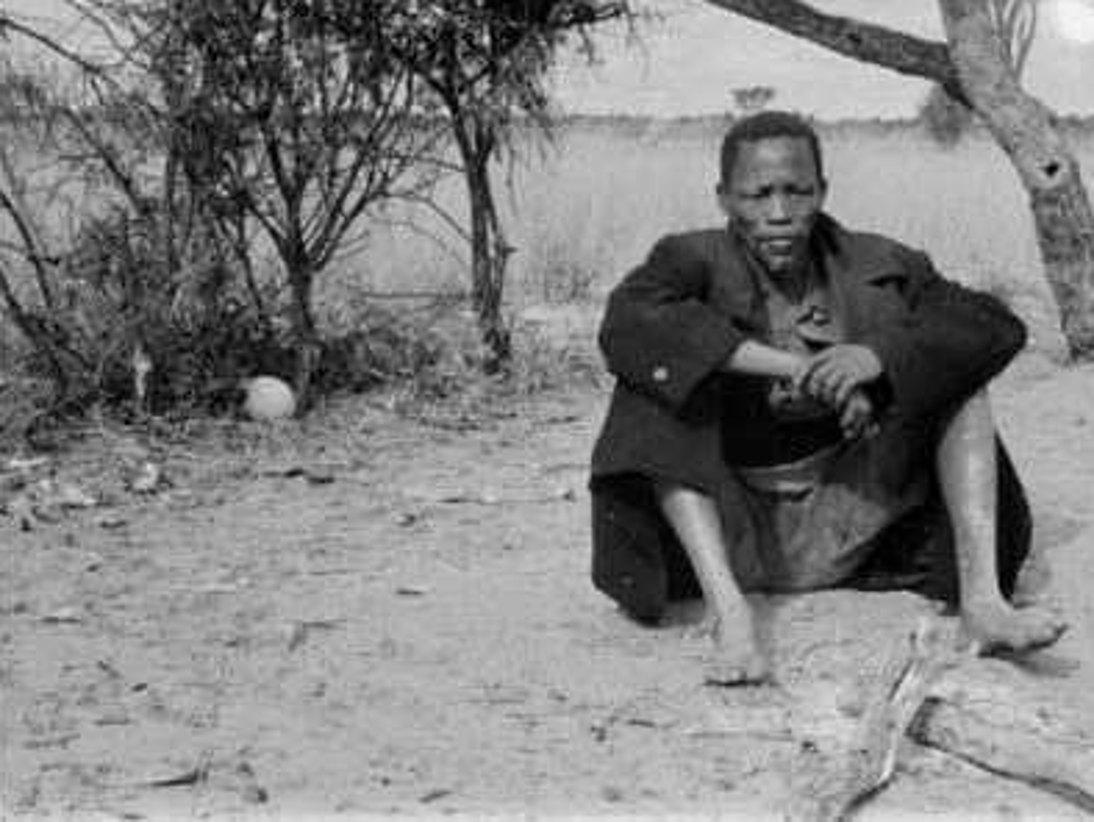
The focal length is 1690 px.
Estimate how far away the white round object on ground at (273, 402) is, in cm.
650.4
